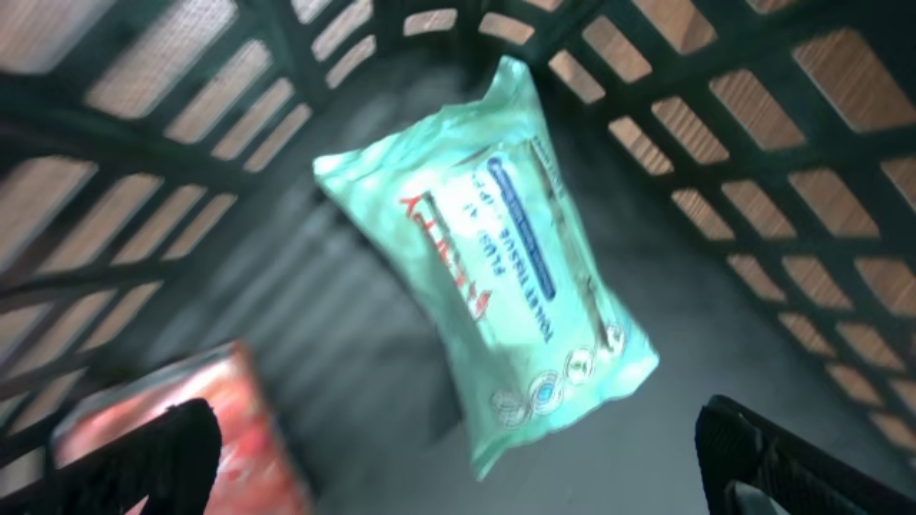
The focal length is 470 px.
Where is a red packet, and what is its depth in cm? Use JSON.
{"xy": [259, 487], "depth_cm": 14.8}
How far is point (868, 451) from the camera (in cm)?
22.8
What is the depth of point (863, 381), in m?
0.187
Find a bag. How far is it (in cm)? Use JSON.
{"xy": [450, 192], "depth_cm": 13.9}
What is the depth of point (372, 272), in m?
0.174
